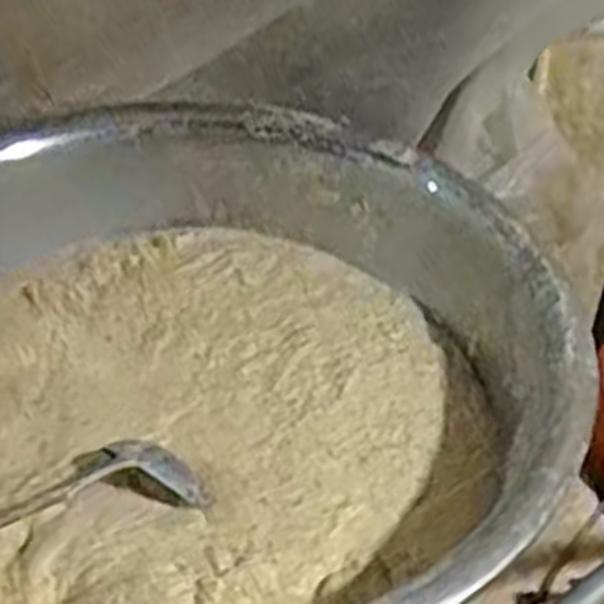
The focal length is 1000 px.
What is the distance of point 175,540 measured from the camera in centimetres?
70.5

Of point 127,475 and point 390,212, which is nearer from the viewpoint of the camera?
point 127,475

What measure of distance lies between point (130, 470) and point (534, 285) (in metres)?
0.349

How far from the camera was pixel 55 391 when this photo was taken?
2.726 ft

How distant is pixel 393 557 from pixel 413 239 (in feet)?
1.123

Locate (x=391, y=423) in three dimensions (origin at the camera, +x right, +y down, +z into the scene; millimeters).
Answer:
(73, 100, 808)

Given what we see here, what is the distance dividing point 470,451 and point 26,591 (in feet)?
1.165

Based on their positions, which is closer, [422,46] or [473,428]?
[473,428]

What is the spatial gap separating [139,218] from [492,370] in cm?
37.3

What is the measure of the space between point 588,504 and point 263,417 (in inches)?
11.31

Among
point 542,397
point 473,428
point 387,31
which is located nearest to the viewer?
point 542,397

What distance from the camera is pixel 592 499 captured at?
2.757ft

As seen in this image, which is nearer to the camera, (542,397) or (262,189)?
(542,397)

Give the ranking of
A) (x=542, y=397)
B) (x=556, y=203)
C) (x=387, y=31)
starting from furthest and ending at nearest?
(x=556, y=203) > (x=387, y=31) > (x=542, y=397)

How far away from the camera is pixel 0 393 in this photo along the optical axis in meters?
0.833

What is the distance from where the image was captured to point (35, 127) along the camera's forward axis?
3.204ft

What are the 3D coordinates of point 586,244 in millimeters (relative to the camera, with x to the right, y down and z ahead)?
(309, -60, 1099)

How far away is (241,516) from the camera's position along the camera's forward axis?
731mm

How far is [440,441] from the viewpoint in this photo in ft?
2.600

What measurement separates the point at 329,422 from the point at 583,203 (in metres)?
0.429

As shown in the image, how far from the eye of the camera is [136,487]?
0.754 m

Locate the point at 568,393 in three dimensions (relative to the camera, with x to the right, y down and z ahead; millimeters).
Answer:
(186, 65, 694)

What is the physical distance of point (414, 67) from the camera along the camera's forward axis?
38.05 inches
